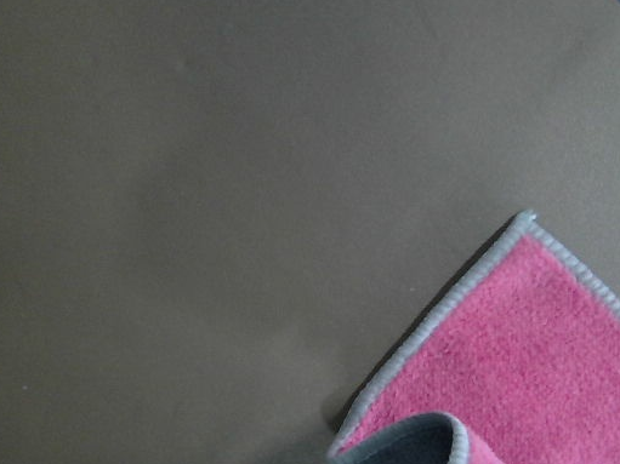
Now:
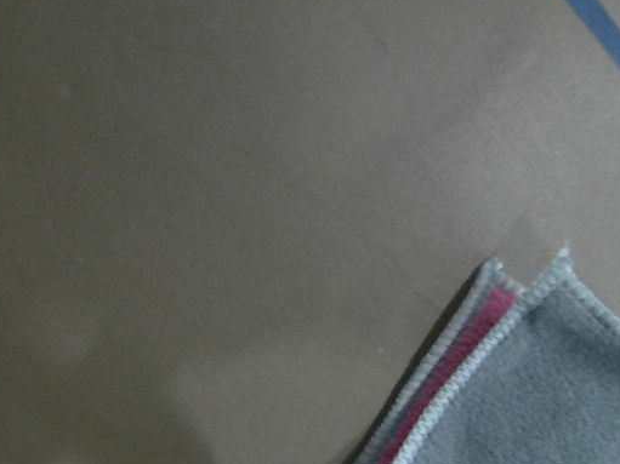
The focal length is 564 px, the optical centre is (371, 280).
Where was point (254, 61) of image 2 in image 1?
[323, 43]
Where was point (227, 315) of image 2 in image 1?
[288, 247]
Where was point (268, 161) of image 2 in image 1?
[329, 125]
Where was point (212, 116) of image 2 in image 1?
[288, 87]
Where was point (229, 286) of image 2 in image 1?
[291, 223]
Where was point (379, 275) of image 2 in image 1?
[415, 225]
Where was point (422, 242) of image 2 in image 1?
[456, 200]
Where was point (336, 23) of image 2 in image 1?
[394, 12]
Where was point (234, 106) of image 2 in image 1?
[305, 79]
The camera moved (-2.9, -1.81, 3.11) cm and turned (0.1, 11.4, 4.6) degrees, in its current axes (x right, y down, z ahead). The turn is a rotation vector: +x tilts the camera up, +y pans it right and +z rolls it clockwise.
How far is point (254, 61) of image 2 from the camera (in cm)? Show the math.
In image 1: (323, 43)
Lens distortion: small
With the camera's turn undone = (323, 43) rotated by (-0.1, -11.4, -4.6) degrees = (187, 44)
Shift in x = 187 - 254 = -67 px
Pixels from centre = 187 - 371 = -184 px
Depth = (focal length * move right - pixels from centre * move ahead) / shift = (564 * (-2.9) - (-184) * 3.11) / (-67) = (-1635.6 - (-572.24)) / (-67) = -1063.36 / (-67) = 15.9 cm
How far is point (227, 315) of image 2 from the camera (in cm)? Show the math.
In image 1: (288, 247)
Lens distortion: small
With the camera's turn undone = (288, 247) rotated by (-0.1, -11.4, -4.6) degrees = (166, 258)
Shift in x = 166 - 227 = -61 px
Pixels from centre = 166 - 371 = -205 px
Depth = (focal length * move right - pixels from centre * move ahead) / shift = (564 * (-2.9) - (-205) * 3.11) / (-61) = (-1635.6 - (-637.55)) / (-61) = -998.05 / (-61) = 16.4 cm
